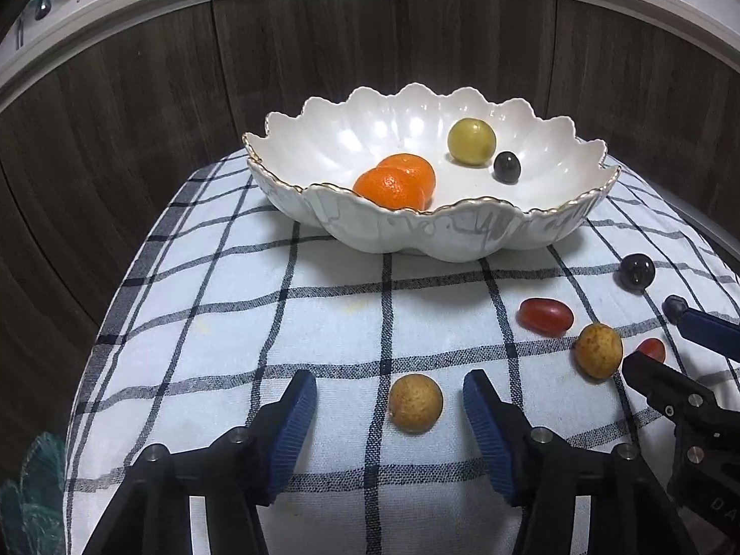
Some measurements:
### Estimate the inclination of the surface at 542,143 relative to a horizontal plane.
around 58°

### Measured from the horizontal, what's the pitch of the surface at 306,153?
around 51°

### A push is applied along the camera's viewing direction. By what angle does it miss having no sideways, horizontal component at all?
around 47°

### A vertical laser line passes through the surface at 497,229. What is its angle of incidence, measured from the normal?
around 69°

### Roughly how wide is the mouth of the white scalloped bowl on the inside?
around 10.7 in

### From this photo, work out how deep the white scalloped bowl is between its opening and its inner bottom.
around 2.3 in

